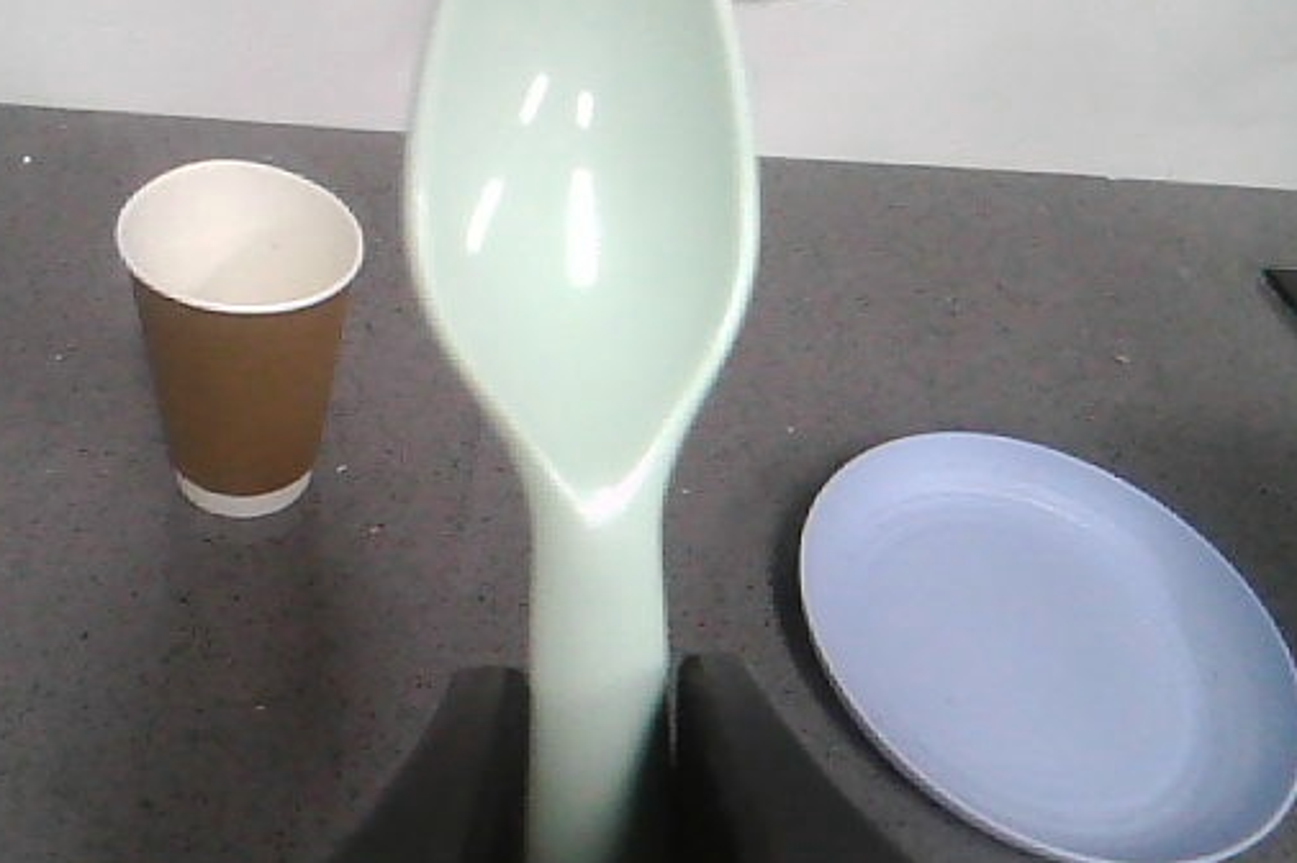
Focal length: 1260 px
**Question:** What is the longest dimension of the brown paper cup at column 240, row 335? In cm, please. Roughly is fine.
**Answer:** About 14 centimetres.

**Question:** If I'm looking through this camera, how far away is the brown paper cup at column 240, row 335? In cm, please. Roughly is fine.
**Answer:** About 45 centimetres.

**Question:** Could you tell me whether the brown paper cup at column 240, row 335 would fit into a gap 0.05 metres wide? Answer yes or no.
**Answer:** No.

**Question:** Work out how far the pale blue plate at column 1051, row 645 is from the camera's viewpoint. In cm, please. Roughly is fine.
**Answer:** About 57 centimetres.

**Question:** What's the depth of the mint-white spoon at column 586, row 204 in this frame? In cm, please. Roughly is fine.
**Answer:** About 13 centimetres.

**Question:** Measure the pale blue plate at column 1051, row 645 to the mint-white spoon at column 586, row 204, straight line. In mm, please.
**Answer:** About 495 millimetres.

